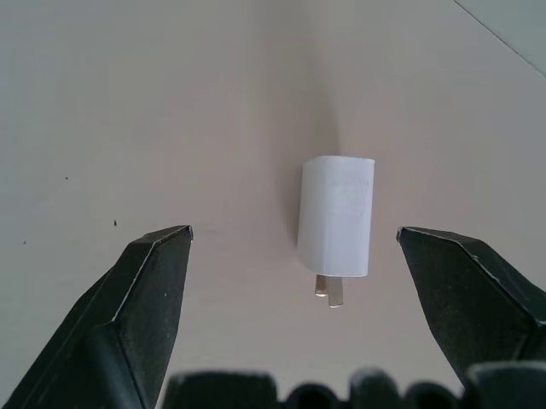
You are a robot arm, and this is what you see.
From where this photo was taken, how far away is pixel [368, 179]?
148mm

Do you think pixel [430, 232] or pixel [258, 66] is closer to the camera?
Pixel [430, 232]

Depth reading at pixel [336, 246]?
147mm

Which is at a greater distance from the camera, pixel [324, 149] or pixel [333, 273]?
Pixel [324, 149]

